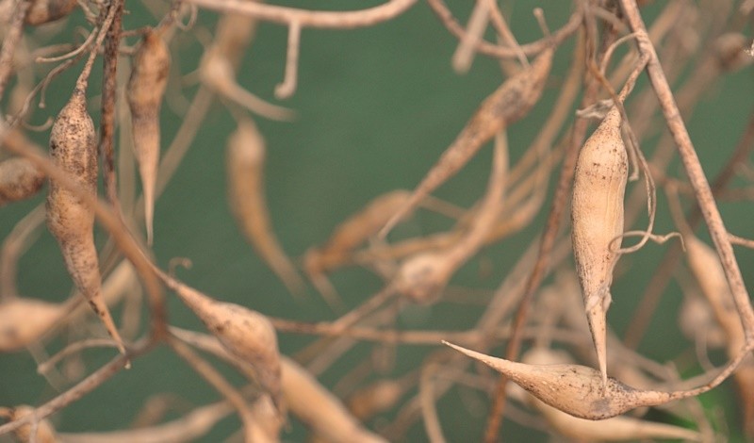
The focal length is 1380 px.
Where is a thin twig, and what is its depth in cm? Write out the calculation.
Location: (290, 63)
Endpoints: (285, 97), (297, 22)
Span in the image = sqrt((297 - 285)**2 + (97 - 22)**2) = 76 px
Real span ~ 1.3 cm
Depth = focal length * real span / span in the image = 1380 * 1.3 / 76 = 23.6 cm
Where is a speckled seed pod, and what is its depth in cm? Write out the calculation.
Location: (599, 221)
Endpoints: (603, 380), (613, 108)
Span in the image = sqrt((613 - 603)**2 + (380 - 108)**2) = 272 px
Real span ~ 4.2 cm
Depth = focal length * real span / span in the image = 1380 * 4.2 / 272 = 21.3 cm
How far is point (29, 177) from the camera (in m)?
0.23
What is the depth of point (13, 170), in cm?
23.4
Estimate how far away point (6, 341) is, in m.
0.29
